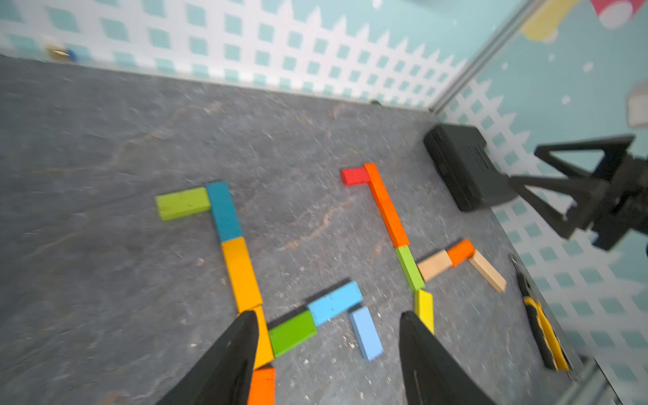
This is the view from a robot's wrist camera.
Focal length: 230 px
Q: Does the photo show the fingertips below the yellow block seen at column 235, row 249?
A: yes
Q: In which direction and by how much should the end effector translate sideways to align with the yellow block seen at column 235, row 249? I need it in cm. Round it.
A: left by 13 cm
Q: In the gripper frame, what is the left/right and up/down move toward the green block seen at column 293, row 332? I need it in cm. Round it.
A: left by 4 cm, then down by 19 cm
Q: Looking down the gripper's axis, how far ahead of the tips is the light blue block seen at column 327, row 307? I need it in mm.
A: roughly 161 mm
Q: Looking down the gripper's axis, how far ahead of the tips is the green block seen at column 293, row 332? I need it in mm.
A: roughly 125 mm
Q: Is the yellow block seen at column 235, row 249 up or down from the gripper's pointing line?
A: down
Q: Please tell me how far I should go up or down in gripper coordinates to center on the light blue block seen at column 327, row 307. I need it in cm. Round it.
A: down by 19 cm
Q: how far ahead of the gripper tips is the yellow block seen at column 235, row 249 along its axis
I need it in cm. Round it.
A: roughly 19 cm
